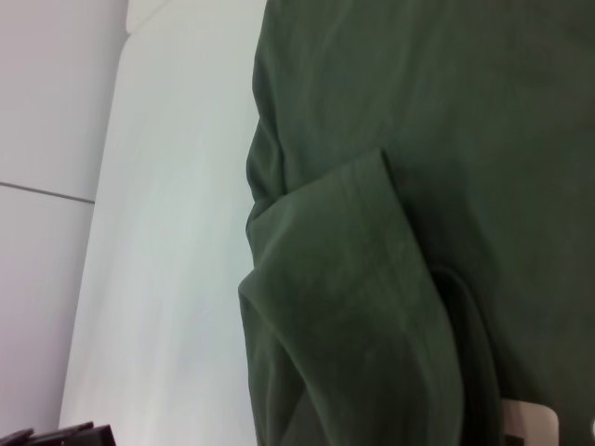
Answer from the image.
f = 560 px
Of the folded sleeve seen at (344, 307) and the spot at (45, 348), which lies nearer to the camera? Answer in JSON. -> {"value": "folded sleeve seen at (344, 307)"}
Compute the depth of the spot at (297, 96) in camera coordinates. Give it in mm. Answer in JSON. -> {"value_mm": 333}
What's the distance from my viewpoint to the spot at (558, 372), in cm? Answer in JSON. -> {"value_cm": 18}
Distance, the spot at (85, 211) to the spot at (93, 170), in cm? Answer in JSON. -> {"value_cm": 5}
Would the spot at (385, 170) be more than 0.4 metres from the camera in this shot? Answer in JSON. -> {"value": false}
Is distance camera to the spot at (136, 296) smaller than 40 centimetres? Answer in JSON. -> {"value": false}
